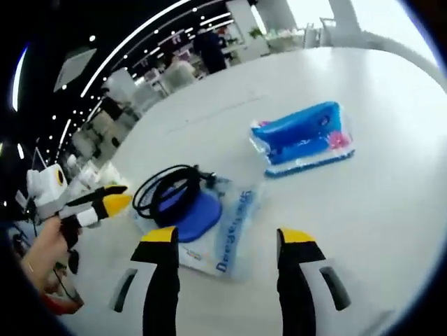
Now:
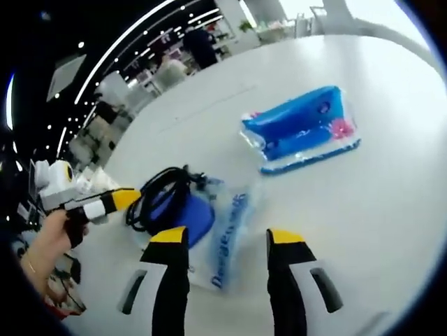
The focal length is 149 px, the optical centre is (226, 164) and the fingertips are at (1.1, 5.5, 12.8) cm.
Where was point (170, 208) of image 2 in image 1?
[180, 202]
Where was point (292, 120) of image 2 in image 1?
[296, 131]
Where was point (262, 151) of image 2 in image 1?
[267, 156]
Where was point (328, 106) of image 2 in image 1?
[328, 120]
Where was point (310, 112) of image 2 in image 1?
[311, 124]
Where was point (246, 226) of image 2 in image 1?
[251, 219]
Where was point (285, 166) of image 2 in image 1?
[286, 170]
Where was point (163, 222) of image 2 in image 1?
[173, 213]
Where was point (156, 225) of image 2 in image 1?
[164, 216]
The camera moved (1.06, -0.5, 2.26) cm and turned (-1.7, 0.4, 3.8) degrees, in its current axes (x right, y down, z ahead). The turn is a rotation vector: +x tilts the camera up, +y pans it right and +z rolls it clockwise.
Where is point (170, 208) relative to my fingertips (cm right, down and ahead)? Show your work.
Same point in image 1: (180, 202)
Lens distortion: too large to triangulate
Depth: about 16.3 cm
Right of the camera: about -6.7 cm
Down from the camera: about 5.2 cm
Offset = (right, down, depth) - fingertips = (-6.7, 5.2, 16.3) - (1.1, 5.5, 12.8) = (-7.8, -0.3, 3.5) cm
Would the fingertips close on that exact spot? no
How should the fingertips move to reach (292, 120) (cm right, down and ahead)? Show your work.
Same point in image 1: (296, 131)
Lens distortion: small
Without the rotation = (296, 131) rotated by (1.7, -0.4, -3.8) degrees = (293, 122)
Disparity in y = 122 - 120 = 2 px, too small to triangulate
Depth: about 15.1 cm
Right of the camera: about 7.5 cm
Down from the camera: about -5.0 cm
Offset = (right, down, depth) - fingertips = (7.5, -5.0, 15.1) - (1.1, 5.5, 12.8) = (6.4, -10.5, 2.3) cm
Would the fingertips close on that exact spot? no
